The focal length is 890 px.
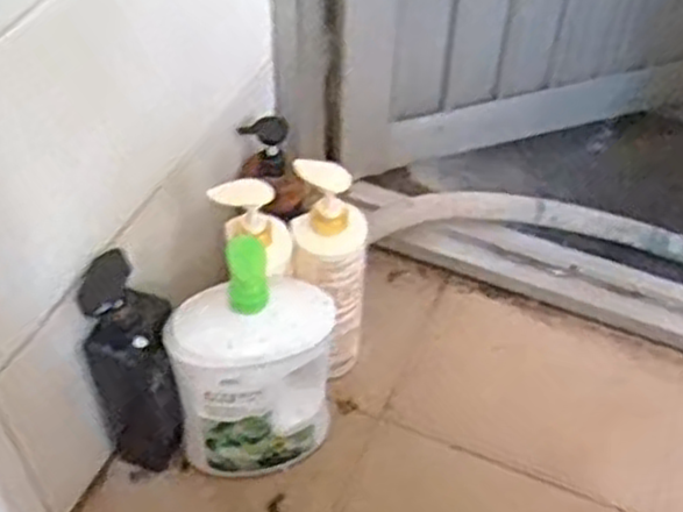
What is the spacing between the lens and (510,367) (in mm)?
1063

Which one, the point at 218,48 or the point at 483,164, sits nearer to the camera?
the point at 218,48

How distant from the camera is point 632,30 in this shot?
4.022ft

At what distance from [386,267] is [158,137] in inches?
14.82

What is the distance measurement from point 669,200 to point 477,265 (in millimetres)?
466

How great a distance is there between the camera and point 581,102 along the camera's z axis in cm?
126.0

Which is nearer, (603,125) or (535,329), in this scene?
(535,329)

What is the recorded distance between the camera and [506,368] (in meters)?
1.061

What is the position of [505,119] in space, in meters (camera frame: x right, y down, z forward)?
(0.226, -0.189, 1.229)

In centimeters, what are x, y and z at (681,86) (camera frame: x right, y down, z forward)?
(50.7, -25.2, 132.3)

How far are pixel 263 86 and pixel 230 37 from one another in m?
0.095

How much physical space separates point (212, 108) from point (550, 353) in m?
0.493

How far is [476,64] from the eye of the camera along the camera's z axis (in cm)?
115.8

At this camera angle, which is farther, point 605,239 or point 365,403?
point 605,239

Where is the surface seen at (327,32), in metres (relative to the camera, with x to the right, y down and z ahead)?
(-0.016, -0.256, 1.023)

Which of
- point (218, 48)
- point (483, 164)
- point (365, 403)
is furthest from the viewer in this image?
point (483, 164)

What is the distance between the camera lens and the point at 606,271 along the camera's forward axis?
108.9cm

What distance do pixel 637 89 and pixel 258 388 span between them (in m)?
0.787

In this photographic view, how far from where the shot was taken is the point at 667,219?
1.403 metres

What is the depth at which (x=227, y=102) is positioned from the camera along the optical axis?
0.937 metres

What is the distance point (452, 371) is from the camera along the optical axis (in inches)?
41.58

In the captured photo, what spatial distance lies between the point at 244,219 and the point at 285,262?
60 millimetres

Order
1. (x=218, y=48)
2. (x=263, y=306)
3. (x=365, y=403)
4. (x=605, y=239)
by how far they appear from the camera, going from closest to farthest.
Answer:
(x=263, y=306), (x=218, y=48), (x=365, y=403), (x=605, y=239)
